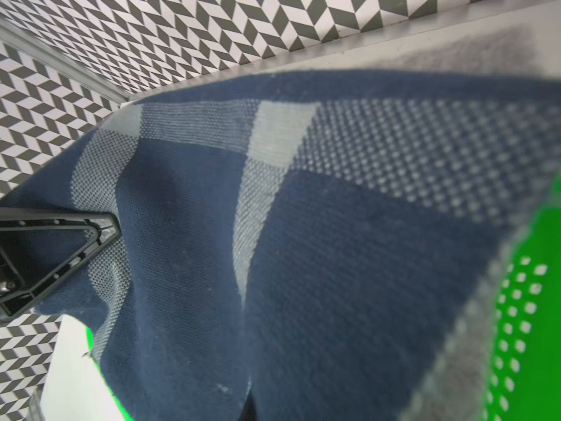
point (243,60) observed depth	35.8 centimetres
measured distance point (129,123) to point (311,350)	19.0 centimetres
Euclidean point (243,60)–point (39,336)	77.1 centimetres
relative depth point (40,161) wrt point (129,123)	34.5 centimetres
foreground pick, point (311,350) vs point (44,128)	Point (311,350)
viewer distance to point (78,246)	16.6 centimetres
camera depth of point (39,336)	54.7 centimetres
point-to-point distance point (40,161)–point (78,246)	55.8 centimetres
